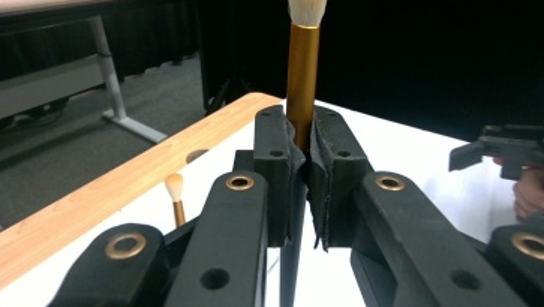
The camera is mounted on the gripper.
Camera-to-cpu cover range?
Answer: No cpu cover in view, so I can't say.
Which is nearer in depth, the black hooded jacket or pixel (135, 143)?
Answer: No black hooded jacket in view, so I can't say.
Point to a held brush, then give the depth in cm.
Answer: (303, 57), 10.0 cm
